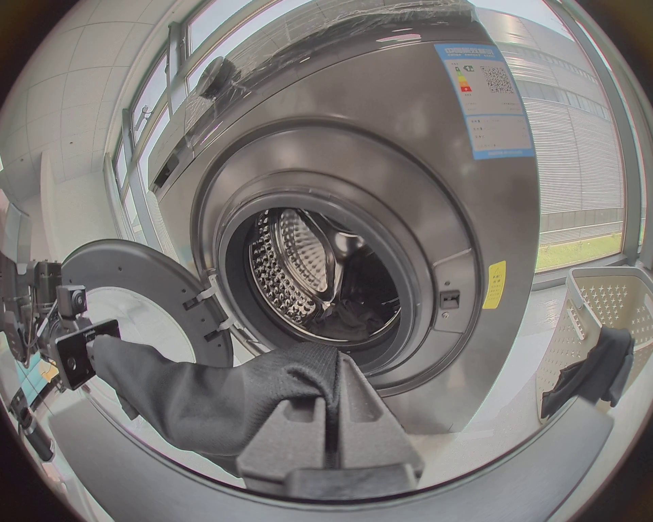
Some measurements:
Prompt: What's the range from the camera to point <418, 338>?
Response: 19.7 cm.

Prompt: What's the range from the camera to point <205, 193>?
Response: 22.2 cm.

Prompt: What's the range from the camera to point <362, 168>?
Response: 14.5 cm.

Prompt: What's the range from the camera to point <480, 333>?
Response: 15.6 cm.

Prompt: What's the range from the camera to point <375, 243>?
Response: 16.7 cm.

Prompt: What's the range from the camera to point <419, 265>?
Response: 16.4 cm.

